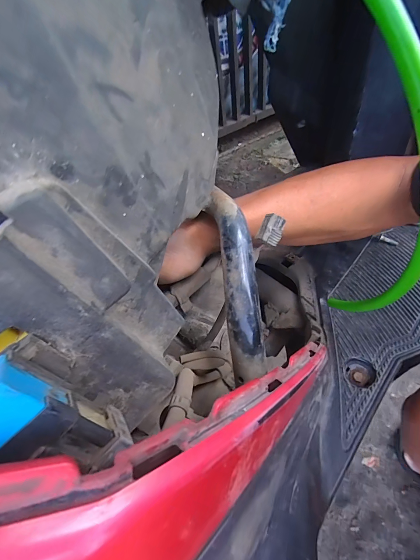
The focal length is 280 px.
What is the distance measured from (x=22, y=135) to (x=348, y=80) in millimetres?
428

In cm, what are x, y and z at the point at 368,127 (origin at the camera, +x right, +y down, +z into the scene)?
(22.6, -21.6, 34.8)

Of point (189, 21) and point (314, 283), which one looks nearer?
point (189, 21)

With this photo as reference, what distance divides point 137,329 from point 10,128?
0.104 meters

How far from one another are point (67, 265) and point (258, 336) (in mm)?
137

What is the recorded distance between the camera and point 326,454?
248mm

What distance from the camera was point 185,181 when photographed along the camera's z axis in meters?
0.160

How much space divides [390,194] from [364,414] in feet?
0.717

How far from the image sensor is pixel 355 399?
0.275 metres

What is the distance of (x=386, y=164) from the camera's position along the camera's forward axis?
0.865ft

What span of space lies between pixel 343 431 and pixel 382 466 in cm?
38.9

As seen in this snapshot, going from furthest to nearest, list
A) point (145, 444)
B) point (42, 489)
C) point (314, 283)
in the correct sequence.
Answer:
point (314, 283) → point (145, 444) → point (42, 489)

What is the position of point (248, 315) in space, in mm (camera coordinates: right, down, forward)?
(30, 23, 200)

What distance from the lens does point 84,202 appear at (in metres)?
0.116

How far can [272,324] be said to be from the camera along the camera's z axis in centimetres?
40.7

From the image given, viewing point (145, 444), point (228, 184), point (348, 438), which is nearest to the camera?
point (145, 444)

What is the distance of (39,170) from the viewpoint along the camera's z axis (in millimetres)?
100

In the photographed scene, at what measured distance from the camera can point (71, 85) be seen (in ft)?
0.323

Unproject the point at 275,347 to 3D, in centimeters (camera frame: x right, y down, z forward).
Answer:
(10.7, 10.1, 43.7)

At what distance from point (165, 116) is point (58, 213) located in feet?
0.253

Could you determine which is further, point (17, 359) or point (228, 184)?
point (228, 184)

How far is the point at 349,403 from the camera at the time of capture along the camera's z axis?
0.273 metres

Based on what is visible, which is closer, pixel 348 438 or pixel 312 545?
pixel 312 545
